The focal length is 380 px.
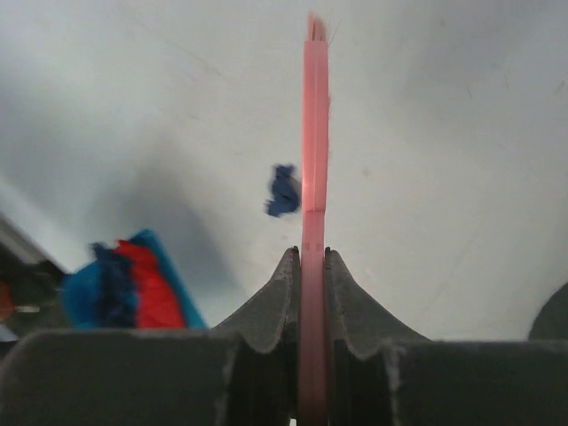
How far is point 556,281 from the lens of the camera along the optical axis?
306 millimetres

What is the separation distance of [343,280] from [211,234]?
32.1 cm

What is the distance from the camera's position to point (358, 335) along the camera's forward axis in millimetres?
71

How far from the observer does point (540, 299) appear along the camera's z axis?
31.4 centimetres

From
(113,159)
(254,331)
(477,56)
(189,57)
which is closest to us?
(254,331)

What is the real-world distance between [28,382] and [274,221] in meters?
0.353

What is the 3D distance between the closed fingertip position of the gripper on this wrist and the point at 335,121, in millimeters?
223

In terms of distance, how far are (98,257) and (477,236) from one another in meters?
0.350

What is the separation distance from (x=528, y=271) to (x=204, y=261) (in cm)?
31.7

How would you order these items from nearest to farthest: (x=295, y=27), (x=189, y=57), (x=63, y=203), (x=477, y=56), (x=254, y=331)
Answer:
(x=254, y=331) < (x=477, y=56) < (x=295, y=27) < (x=189, y=57) < (x=63, y=203)

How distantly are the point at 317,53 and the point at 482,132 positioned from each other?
21.2 centimetres

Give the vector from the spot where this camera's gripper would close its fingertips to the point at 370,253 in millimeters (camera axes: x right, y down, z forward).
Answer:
(71, 21, 209)

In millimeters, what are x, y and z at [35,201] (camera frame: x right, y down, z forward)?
(-301, -15, 490)

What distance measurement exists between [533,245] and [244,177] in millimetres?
271

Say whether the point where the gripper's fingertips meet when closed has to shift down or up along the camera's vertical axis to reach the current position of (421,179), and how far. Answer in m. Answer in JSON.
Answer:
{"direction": "up", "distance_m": 0.046}

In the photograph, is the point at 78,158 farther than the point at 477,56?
Yes

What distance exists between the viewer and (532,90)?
28.6 cm

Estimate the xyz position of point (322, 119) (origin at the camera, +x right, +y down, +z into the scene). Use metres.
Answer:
(0.015, -0.036, 0.148)

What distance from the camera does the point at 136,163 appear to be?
42.8 cm

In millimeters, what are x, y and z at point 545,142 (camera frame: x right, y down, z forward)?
(211, -57, 290)

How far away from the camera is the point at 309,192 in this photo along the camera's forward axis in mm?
147

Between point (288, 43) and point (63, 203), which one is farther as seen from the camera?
point (63, 203)

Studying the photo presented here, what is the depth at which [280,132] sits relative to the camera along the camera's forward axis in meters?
0.364

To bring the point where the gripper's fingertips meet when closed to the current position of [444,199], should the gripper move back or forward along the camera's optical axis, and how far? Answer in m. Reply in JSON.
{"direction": "forward", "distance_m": 0.176}

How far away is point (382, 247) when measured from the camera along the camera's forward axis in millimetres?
353

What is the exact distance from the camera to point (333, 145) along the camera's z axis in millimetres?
350

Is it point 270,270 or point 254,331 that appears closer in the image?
point 254,331
